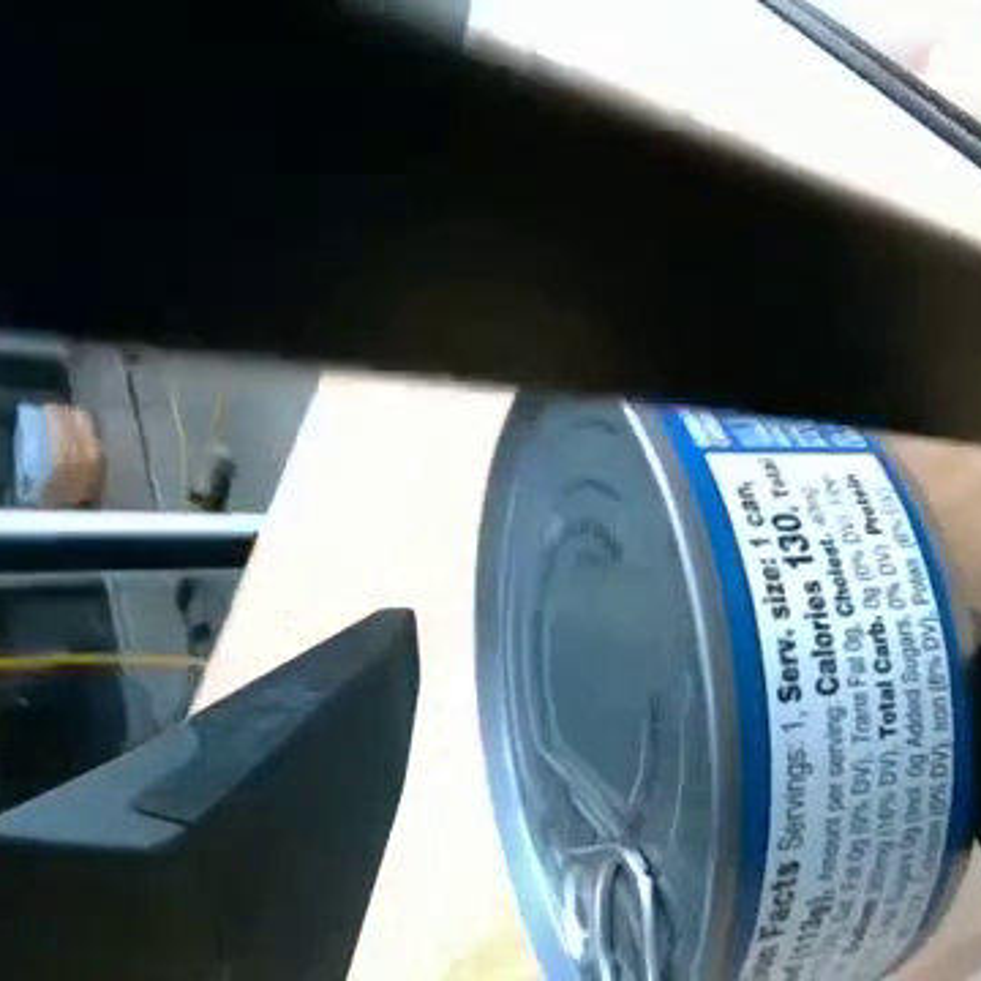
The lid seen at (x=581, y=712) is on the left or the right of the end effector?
left

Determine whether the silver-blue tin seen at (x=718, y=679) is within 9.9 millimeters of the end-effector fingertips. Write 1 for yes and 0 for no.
0

